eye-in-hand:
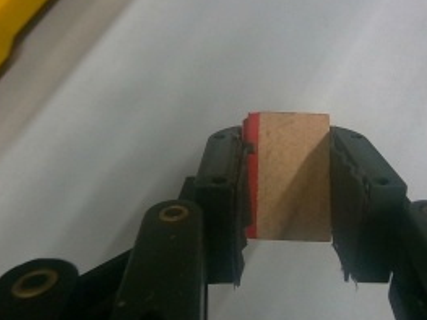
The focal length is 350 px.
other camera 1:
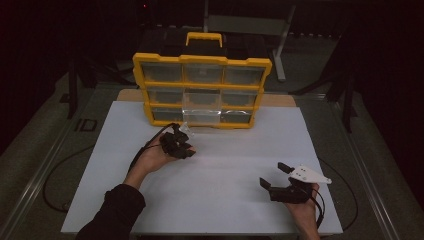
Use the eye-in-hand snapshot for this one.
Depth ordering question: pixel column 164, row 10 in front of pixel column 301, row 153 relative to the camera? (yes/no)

no

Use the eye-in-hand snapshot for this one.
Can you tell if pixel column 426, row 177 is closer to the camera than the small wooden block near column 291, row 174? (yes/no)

no

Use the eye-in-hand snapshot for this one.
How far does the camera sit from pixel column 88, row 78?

around 0.170m

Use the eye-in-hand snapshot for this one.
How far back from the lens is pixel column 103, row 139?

around 0.162m

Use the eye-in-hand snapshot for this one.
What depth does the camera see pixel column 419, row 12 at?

around 0.159m

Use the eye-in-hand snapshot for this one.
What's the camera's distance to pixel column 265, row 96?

around 0.158m

